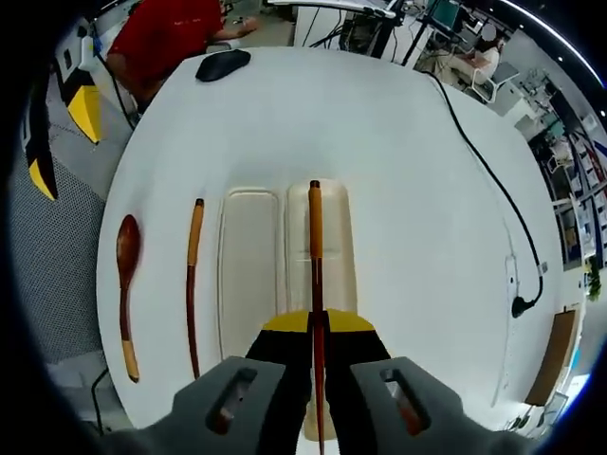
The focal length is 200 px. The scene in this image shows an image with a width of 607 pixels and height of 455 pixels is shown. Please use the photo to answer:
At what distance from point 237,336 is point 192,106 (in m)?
0.293

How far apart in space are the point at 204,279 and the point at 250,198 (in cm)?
8.5

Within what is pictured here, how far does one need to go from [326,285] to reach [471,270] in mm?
191

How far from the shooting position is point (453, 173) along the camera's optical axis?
0.758 ft

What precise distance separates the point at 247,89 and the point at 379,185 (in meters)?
0.227

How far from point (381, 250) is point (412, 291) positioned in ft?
0.173

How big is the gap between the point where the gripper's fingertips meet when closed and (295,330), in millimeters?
51

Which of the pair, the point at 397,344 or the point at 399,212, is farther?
the point at 399,212

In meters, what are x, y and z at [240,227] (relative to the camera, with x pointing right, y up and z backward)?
(-0.064, -0.005, -0.169)

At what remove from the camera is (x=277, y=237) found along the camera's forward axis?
0.558ft

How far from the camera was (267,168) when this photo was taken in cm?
19.2

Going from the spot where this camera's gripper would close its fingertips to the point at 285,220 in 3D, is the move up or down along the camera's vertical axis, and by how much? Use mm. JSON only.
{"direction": "up", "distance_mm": 57}

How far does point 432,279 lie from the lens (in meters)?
0.178

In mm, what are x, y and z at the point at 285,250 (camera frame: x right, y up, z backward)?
(-24, -24, -167)

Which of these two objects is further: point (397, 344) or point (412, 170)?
point (412, 170)

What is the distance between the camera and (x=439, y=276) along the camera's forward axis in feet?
0.590

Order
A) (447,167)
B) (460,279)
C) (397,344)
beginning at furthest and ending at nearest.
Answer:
1. (447,167)
2. (460,279)
3. (397,344)

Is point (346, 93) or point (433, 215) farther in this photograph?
point (346, 93)

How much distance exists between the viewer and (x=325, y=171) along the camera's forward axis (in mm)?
200

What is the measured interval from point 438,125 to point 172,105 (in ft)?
1.426

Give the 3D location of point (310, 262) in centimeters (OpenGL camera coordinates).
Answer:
(-0.2, -3.3, -16.2)

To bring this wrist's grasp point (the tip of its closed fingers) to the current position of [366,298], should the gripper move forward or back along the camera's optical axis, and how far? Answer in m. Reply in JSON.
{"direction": "forward", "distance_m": 0.037}

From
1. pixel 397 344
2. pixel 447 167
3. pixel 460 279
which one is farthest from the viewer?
pixel 447 167

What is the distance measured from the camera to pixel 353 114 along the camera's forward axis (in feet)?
0.773

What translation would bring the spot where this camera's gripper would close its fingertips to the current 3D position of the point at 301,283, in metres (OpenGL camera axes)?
(-0.021, 0.006, -0.029)

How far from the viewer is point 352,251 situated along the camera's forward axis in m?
0.168

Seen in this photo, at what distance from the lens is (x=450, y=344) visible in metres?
0.156
